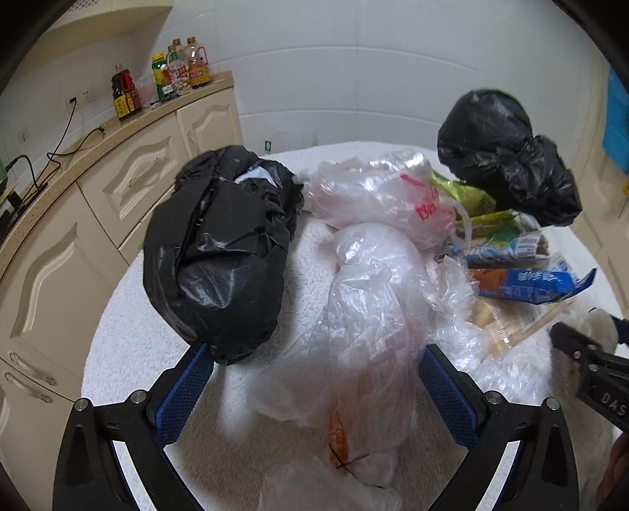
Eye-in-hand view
For this image, determine the depth of pixel (368,104). Roughly is fine. Answer in a sentence.
The depth is 73 cm.

Tell me if pixel (380,104) is nearer to the camera than 100 cm. Answer yes or no.
yes

Do you think pixel (142,403) or pixel (365,131) is closer to the camera? Tell me briefly.
Going with pixel (142,403).

Along the viewing direction, how far away is pixel (471,388)? Roughly is fine. Tell me briefly.
Depth: 7 cm.

